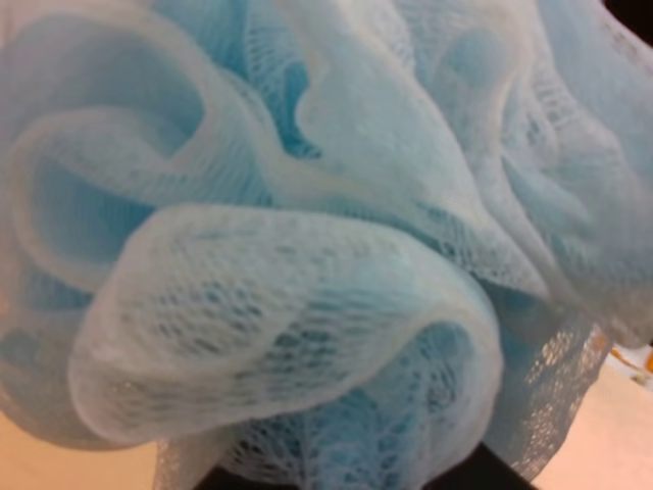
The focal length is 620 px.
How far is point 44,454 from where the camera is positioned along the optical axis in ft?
1.427
